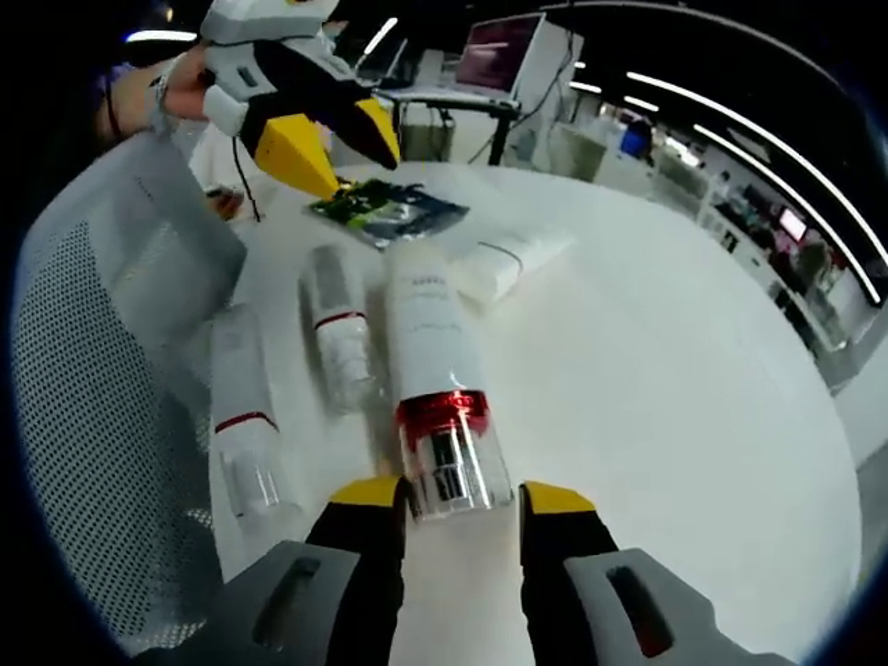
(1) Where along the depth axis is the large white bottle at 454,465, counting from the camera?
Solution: 3.8 inches
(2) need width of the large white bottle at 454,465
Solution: 1.5 inches
